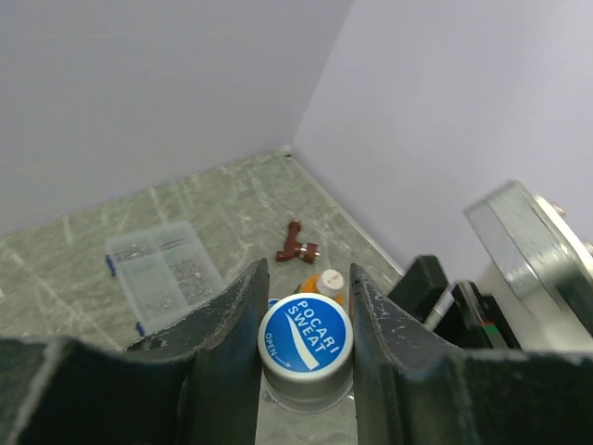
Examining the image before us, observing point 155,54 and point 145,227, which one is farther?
point 145,227

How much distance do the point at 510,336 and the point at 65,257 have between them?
0.641 m

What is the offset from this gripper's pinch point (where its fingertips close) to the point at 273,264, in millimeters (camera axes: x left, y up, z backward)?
(47, -60, -600)

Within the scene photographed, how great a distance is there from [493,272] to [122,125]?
59.5 cm

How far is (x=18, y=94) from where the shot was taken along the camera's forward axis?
49.2 centimetres

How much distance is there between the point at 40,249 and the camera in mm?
623

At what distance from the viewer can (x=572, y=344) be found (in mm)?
137

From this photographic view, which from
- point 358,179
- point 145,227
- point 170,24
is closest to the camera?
point 170,24

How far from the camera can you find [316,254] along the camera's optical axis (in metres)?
0.763

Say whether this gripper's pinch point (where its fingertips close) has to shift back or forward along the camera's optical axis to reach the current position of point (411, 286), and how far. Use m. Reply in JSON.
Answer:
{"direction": "forward", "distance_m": 0.044}

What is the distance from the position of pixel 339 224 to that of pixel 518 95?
43.0cm

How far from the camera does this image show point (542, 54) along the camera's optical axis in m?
0.581

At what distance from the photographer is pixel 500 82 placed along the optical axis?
24.99 inches

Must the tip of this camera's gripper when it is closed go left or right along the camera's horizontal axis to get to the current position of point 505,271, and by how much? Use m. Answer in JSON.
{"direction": "right", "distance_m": 0.065}

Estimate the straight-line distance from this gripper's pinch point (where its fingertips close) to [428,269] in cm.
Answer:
6.9

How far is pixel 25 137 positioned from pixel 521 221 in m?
0.596

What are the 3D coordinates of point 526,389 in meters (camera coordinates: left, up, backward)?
(-0.019, -0.013, -0.030)

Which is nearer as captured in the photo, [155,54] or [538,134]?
[155,54]

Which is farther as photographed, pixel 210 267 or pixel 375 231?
pixel 375 231

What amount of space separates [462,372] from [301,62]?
32.79 inches

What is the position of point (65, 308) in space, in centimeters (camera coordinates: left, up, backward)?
(32.1, -12.0, -58.1)

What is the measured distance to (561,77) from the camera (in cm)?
57.5

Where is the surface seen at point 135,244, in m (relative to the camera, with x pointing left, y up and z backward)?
(0.249, -0.034, -0.643)

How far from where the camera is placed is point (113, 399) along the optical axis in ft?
0.105

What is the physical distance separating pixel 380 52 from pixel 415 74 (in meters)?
0.087

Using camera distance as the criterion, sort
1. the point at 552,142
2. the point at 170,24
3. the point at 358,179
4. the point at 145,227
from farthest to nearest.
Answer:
the point at 358,179 → the point at 145,227 → the point at 552,142 → the point at 170,24

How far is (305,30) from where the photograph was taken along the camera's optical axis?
73.6 centimetres
